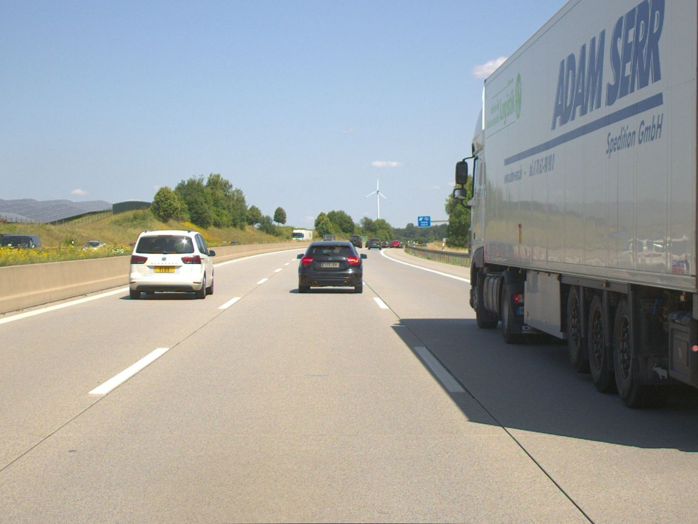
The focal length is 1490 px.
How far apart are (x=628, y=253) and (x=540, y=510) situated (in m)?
5.20

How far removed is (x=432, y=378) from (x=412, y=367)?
141 centimetres

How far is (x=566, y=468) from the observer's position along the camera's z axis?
390 inches

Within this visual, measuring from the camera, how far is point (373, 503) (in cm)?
862

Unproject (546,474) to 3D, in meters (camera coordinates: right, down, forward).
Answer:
(1.28, 1.36, 9.66)

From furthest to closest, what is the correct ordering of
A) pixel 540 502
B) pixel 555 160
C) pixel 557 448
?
1. pixel 555 160
2. pixel 557 448
3. pixel 540 502

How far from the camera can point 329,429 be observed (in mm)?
11883

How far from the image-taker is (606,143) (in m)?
14.1

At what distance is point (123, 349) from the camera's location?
65.5ft

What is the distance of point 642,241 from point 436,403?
247 centimetres

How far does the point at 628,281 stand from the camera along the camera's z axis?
1305 cm

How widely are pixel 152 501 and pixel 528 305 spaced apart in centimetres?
1261

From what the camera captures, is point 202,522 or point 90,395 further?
point 90,395

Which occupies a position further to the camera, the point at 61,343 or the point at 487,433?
the point at 61,343

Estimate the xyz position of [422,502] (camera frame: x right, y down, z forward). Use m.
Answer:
(0.42, 1.37, 8.60)

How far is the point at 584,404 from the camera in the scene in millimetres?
13626

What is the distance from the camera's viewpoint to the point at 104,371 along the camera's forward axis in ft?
54.5

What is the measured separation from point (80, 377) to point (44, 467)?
247 inches

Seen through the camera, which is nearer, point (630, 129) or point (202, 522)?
point (202, 522)

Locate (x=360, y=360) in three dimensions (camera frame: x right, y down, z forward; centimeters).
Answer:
(14, 120, 1832)

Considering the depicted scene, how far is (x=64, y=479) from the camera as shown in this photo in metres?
9.42

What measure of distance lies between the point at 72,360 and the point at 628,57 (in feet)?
27.3

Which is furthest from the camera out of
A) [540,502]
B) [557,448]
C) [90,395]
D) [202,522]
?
[90,395]
